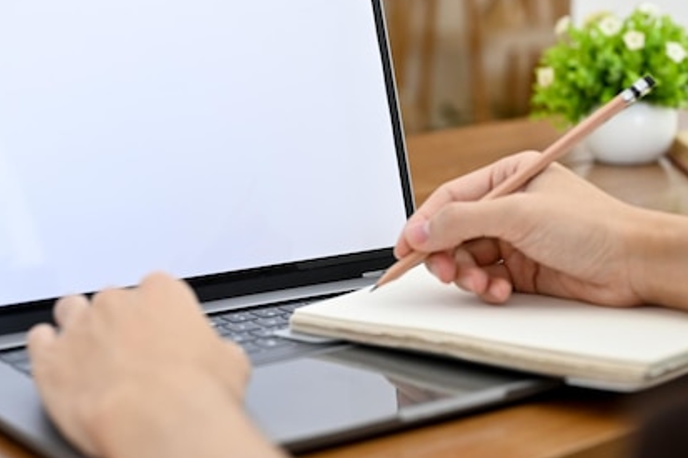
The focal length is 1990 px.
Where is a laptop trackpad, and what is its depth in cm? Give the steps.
Pixel: (370, 393)
Edge pixels: (247, 403), (553, 380)
Size in pixels = √((553 - 247)² + (403 - 380)²) = 307 px
Real size ≈ 13.8 cm
Depth = focal length · real size / size in pixels = 1990 · 13.8 / 307 = 89.5 cm
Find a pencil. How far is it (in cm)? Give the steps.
Pixel: (540, 162)
Edge pixels: (370, 288), (650, 79)
Size in pixels = √((650 - 370)² + (288 - 79)²) = 349 px
Real size ≈ 17.9 cm
Depth = focal length · real size / size in pixels = 1990 · 17.9 / 349 = 102.1 cm
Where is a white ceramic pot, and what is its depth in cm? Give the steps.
Pixel: (635, 135)
Edge pixels: (590, 150), (677, 119)
Size in pixels = √((677 - 590)² + (150 - 119)²) = 92 px
Real size ≈ 7.0 cm
Depth = focal length · real size / size in pixels = 1990 · 7.0 / 92 = 151.4 cm
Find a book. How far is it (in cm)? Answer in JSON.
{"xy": [527, 333], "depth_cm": 92.1}
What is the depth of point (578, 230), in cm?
97.1
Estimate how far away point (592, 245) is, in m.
0.965
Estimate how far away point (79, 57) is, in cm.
105.2
